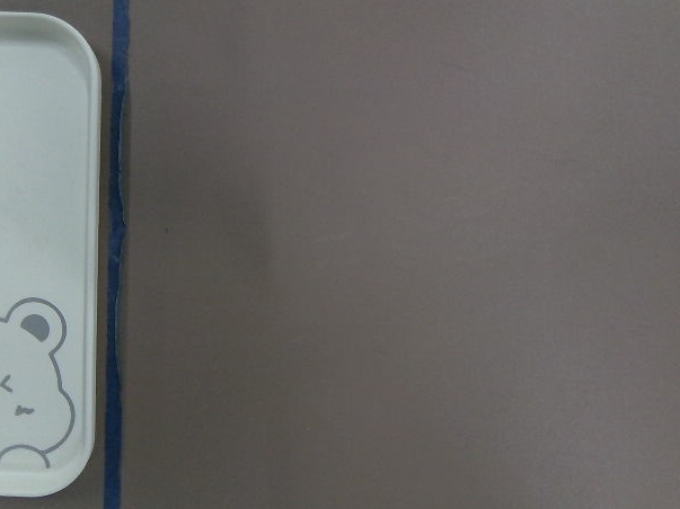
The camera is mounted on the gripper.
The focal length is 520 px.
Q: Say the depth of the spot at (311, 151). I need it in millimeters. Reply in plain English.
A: Its depth is about 302 mm.
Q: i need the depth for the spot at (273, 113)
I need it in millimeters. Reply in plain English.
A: Somewhere near 300 mm.
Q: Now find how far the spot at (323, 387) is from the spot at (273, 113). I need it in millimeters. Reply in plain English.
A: Roughly 163 mm.
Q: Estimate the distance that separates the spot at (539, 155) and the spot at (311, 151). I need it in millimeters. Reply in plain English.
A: ~133 mm
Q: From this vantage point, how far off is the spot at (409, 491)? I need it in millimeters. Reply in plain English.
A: That's 316 mm.
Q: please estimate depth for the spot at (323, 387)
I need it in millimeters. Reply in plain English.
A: 311 mm.
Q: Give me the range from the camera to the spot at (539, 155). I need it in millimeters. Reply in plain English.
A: I'd say 307 mm.
